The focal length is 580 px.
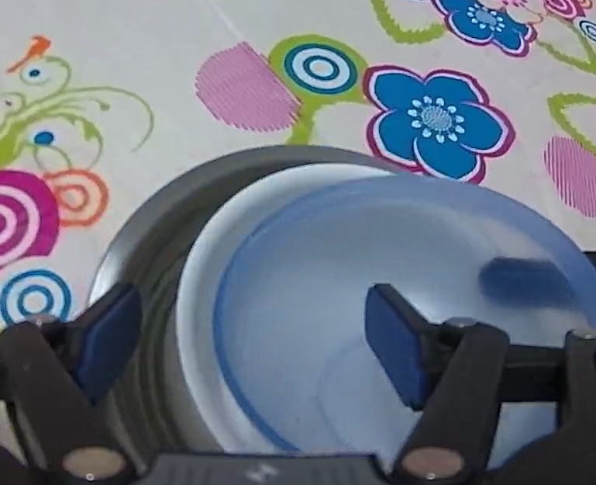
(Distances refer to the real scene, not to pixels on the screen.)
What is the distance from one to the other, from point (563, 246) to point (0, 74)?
250mm

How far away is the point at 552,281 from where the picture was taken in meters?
0.154

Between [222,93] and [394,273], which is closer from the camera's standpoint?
[394,273]

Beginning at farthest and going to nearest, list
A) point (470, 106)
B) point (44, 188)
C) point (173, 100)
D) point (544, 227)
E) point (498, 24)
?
point (498, 24) > point (470, 106) > point (173, 100) > point (44, 188) > point (544, 227)

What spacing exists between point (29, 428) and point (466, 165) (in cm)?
25.2

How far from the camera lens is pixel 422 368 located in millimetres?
106

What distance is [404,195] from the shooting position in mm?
160

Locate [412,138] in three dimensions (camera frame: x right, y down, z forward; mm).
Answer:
(58, -51, 281)

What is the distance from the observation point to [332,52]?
0.302 meters

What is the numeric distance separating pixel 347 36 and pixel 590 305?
22.0 cm

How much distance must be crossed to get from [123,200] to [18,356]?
15.1cm

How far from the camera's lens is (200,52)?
0.280m

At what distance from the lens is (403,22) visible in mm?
331

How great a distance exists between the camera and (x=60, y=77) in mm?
250

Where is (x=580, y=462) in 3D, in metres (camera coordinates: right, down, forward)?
(0.034, 0.028, 0.060)

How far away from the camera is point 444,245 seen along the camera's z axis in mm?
169

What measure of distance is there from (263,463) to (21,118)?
222 mm

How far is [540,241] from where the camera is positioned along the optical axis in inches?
6.15

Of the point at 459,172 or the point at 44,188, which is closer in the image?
the point at 44,188

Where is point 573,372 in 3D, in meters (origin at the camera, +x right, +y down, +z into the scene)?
(0.044, 0.022, 0.083)

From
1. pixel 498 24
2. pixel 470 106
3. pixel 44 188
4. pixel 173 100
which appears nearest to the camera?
pixel 44 188

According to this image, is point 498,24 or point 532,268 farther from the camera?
point 498,24

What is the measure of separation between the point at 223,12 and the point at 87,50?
0.081m
